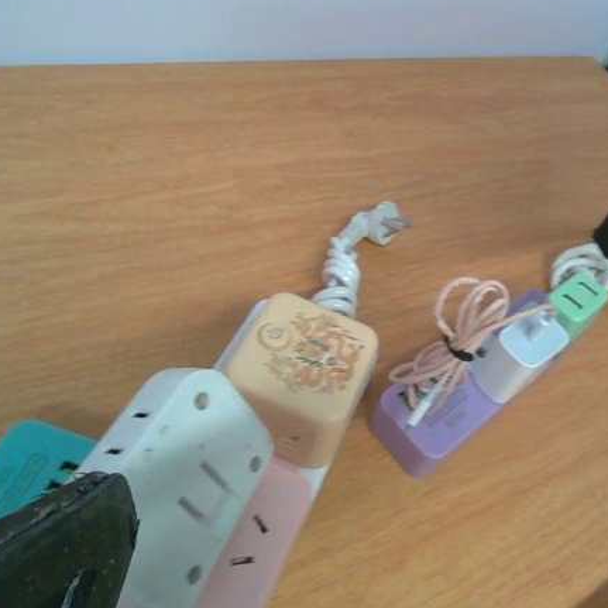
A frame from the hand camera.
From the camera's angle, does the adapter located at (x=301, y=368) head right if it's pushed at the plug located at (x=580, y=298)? yes
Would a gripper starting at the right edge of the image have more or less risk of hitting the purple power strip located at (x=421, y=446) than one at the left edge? more
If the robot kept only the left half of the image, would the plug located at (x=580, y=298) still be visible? no
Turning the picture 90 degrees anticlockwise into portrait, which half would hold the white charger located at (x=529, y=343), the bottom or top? top
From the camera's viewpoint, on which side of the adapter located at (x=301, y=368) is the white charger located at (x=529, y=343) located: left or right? right
